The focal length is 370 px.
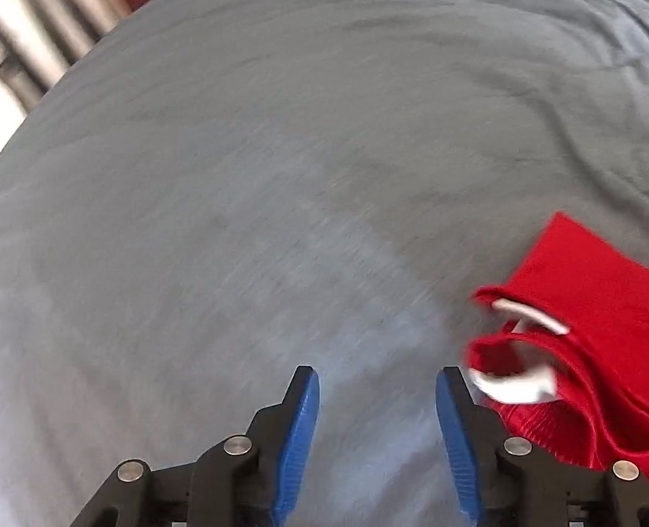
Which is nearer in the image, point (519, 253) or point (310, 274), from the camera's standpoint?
point (519, 253)

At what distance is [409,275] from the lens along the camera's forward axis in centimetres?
22.7

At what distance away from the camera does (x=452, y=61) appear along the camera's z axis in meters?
0.315

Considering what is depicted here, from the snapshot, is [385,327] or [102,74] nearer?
[385,327]

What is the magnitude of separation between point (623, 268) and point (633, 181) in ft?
0.335

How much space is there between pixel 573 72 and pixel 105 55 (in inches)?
37.16

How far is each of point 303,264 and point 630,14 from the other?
0.526 m

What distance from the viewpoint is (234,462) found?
0.233 feet

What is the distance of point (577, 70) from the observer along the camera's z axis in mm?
273

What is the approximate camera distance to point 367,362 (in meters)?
0.210

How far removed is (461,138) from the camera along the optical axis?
0.266 m

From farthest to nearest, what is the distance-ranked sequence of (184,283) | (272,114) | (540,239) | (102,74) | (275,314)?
(102,74), (272,114), (184,283), (275,314), (540,239)

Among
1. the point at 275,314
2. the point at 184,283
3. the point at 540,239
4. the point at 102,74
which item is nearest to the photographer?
the point at 540,239

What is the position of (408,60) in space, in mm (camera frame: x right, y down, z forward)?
(78, -208, 331)

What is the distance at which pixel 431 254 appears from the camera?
9.03 inches

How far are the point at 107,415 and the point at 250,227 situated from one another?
19.7 cm

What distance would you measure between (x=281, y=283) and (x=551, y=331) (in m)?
0.171

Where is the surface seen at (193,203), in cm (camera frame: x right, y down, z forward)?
(-11.8, -5.4, 31.6)

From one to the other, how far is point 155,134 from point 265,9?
28.4 cm

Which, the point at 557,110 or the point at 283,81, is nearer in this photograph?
the point at 557,110

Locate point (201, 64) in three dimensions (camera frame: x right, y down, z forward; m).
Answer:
(-0.184, -0.282, 0.455)

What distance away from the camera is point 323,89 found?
0.340 m

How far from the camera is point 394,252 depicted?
0.238 meters
